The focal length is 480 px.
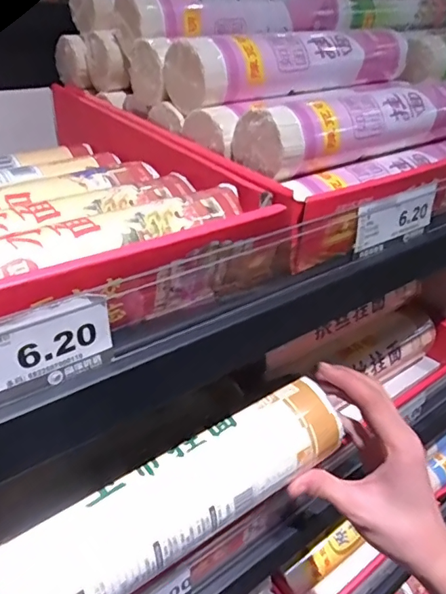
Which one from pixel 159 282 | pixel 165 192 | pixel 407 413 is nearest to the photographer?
pixel 159 282

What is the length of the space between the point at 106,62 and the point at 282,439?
344 millimetres

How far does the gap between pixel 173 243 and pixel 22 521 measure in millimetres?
254

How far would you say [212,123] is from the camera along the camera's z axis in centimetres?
33.1

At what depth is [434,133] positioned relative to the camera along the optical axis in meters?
0.411

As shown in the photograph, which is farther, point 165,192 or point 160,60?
point 160,60

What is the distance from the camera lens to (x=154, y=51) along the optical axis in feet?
1.190

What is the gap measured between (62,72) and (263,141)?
0.900 feet

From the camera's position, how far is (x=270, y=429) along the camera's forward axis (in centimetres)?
33.6

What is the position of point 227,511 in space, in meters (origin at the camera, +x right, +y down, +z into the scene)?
(0.003, 0.135, 0.305)

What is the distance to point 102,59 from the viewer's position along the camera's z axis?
420mm

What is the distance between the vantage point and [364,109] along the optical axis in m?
0.341

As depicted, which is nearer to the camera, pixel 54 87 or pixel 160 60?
pixel 160 60

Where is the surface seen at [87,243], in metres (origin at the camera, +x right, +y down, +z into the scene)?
(-0.067, -0.026, 0.239)

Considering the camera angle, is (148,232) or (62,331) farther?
(148,232)

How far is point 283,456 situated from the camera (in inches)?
13.09

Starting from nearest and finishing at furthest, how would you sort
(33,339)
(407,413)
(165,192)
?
(33,339)
(165,192)
(407,413)

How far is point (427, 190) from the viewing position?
0.356 m

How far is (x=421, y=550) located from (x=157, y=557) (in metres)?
0.187

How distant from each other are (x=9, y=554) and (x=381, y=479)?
243mm

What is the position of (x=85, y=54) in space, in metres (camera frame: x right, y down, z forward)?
(-0.125, -0.222, 0.444)

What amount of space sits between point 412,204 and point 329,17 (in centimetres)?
25.6

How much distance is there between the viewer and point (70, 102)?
45.3cm
